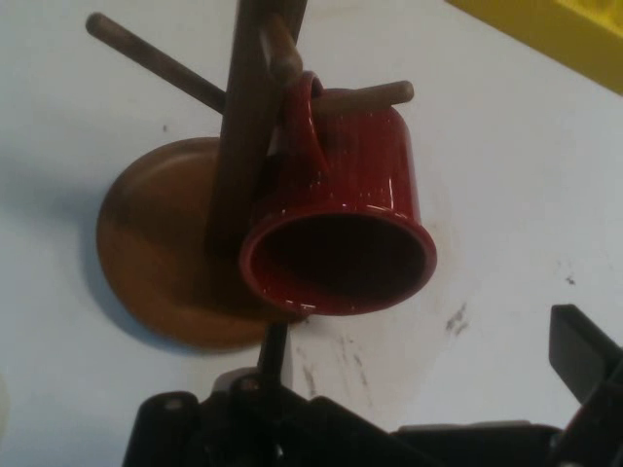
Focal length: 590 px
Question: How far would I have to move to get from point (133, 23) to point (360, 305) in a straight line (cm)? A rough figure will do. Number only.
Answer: 29

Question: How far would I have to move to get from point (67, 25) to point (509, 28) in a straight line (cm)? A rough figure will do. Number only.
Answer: 61

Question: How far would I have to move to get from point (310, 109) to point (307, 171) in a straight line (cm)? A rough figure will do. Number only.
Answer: 3

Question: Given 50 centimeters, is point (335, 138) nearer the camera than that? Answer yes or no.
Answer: yes

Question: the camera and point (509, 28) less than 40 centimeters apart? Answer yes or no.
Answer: no

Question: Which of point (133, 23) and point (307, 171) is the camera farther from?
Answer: point (133, 23)

